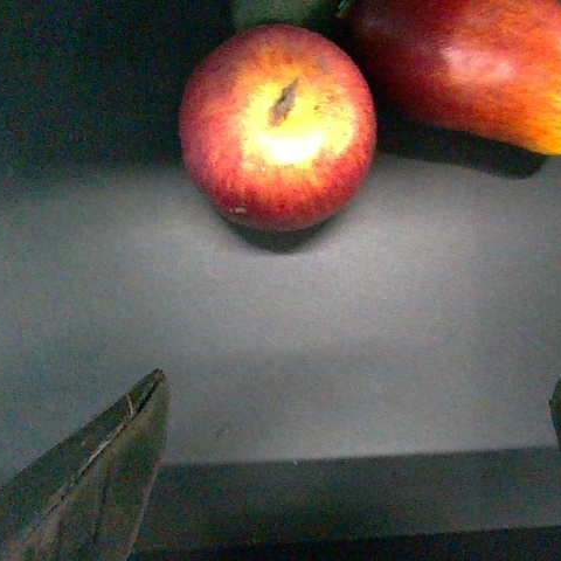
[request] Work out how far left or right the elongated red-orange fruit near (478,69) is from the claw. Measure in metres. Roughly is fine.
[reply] Around 0.05 metres to the right.
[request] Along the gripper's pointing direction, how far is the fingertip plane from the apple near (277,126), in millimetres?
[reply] Roughly 87 millimetres.
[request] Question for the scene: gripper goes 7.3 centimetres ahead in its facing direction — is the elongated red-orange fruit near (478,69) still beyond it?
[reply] yes
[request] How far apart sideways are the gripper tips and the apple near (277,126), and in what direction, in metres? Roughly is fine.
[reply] From here, 0.02 metres to the left.
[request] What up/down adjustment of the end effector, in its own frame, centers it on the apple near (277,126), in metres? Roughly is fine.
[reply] Move 0.04 metres up.
